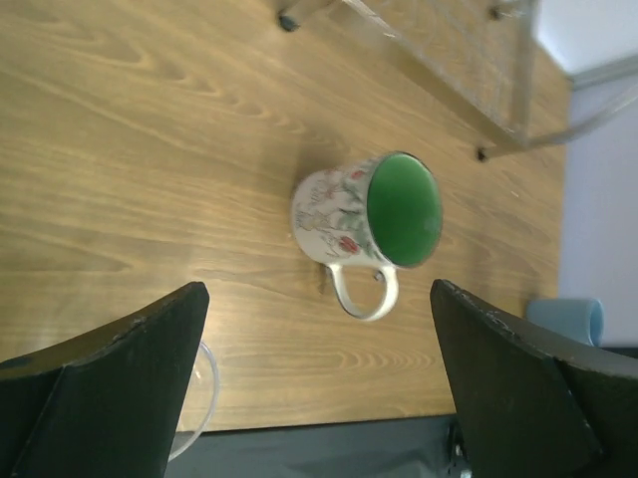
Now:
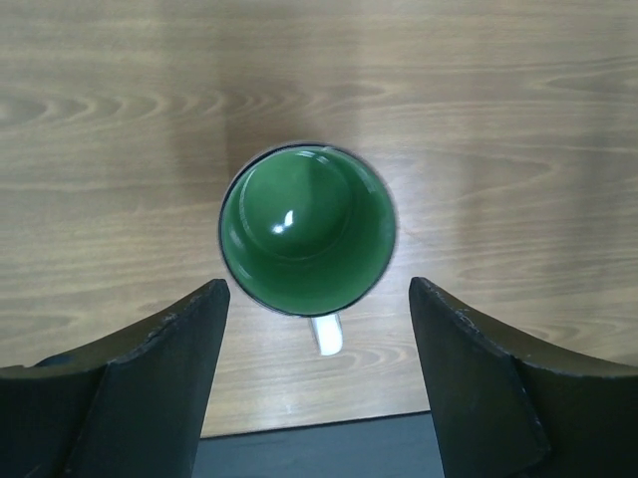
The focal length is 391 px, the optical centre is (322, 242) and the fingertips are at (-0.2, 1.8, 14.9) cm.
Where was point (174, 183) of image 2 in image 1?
[256, 172]
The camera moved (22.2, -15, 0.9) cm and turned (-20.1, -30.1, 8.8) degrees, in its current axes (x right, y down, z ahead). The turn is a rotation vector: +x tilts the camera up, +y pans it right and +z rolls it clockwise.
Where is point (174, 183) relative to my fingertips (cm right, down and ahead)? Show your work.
Same point in image 1: (256, 172)
Lens distortion: small
Corrected for the turn = (256, 172) rotated by (20.1, 30.1, -8.8) degrees = (451, -1)
Disparity in x = 451 - 174 = 277 px
Pixels from centre = 451 - 322 = 129 px
Depth = (focal length · move right - pixels from centre · move ahead) / disparity = (391 · 22.2 - 129 · 0.9) / 277 = (8680.2 - 116.1) / 277 = 8564.1 / 277 = 30.9 cm
Right of the camera = (x - centre x) · depth / focal length = (174 - 322) · 30.9 / 391 = -11.7 cm
Down from the camera = (y - centre y) · depth / focal length = (183 - 242) · 30.9 / 391 = -4.7 cm
Offset = (right, down, depth) - fingertips = (-11.7, -4.7, 30.9) - (-0.2, 1.8, 14.9) = (-11.5, -6.5, 16.0) cm
Between the fingers? no
